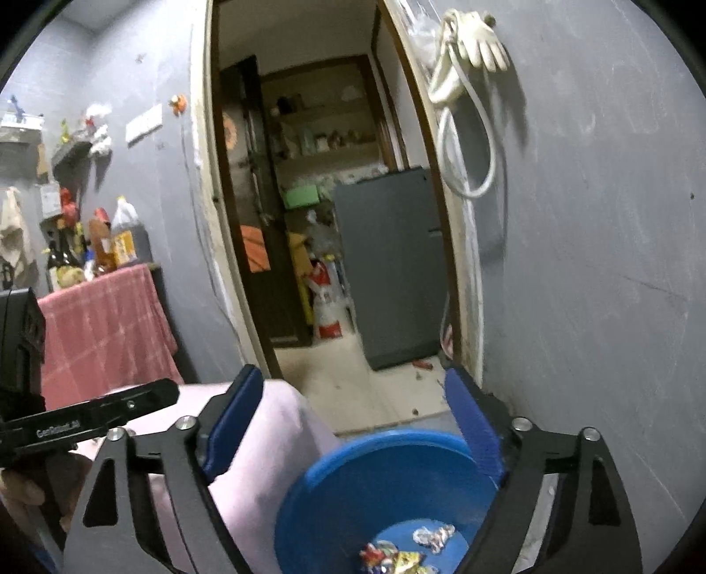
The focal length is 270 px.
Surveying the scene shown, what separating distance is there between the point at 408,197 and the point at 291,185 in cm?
112.7

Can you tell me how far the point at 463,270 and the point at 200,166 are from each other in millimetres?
864

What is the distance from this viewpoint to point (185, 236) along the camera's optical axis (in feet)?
2.337

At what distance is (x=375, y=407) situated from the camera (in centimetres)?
102.2

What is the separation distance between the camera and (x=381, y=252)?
110.4 centimetres

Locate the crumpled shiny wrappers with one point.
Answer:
[410, 551]

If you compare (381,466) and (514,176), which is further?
(514,176)

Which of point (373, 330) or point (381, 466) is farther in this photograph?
point (373, 330)

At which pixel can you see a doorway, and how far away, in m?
(318, 198), 1.771 m

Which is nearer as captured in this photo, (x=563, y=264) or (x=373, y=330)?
(x=563, y=264)

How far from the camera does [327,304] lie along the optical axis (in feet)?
5.590

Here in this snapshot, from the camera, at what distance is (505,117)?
493 millimetres

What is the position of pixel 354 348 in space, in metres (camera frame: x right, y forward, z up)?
(0.027, 1.554, -0.312)

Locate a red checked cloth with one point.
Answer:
(102, 326)

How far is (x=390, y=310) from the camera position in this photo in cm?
116.8

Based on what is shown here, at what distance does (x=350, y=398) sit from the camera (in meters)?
1.113

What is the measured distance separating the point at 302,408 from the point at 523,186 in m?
0.684

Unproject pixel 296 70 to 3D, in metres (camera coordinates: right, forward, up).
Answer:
(-0.426, 1.599, 1.789)

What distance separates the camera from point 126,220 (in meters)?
0.625

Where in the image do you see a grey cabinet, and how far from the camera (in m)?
(397,264), 1.120 m

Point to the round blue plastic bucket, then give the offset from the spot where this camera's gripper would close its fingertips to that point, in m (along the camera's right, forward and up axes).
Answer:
(379, 494), offset (0.046, 0.217, -0.284)

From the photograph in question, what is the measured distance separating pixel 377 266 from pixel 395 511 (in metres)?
0.903
